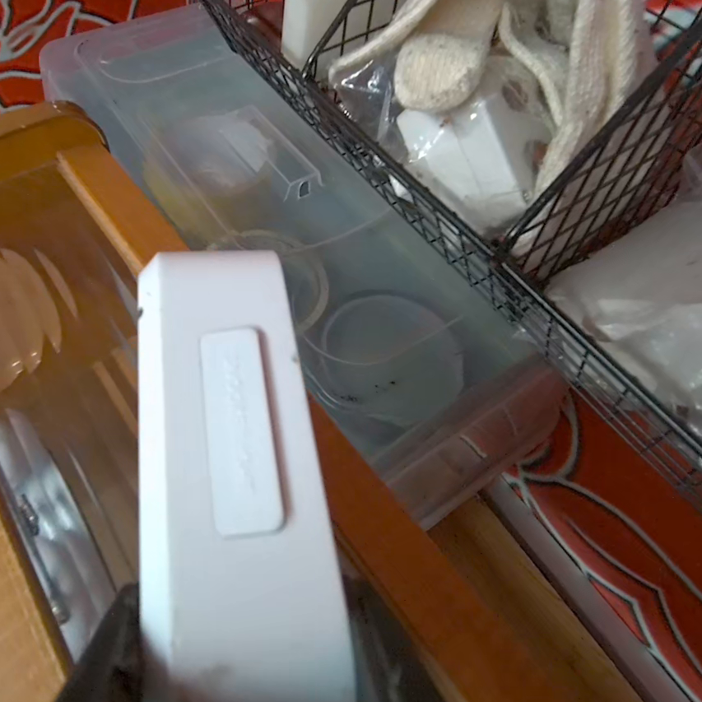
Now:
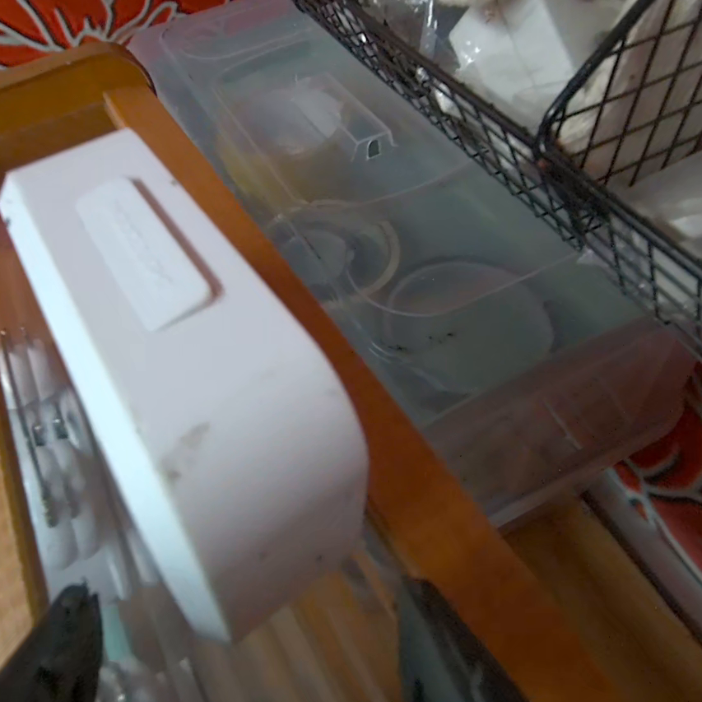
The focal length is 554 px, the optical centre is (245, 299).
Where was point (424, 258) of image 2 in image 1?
[351, 292]
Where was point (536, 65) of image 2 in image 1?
[485, 174]
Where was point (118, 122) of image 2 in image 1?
[76, 185]
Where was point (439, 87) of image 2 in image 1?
[395, 177]
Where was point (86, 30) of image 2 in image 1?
out of view
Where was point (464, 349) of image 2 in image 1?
[403, 392]
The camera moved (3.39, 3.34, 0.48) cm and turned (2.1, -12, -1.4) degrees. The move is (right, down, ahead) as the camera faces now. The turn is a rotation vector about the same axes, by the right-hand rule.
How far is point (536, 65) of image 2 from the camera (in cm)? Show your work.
Match in image 1: (485, 174)
Lens distortion: small, but non-square pixels can throw off triangulation
Depth ≈ 17.0 cm
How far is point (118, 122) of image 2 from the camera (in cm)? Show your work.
Match in image 1: (76, 185)
Lens distortion: small, but non-square pixels can throw off triangulation
Depth ≈ 22.5 cm
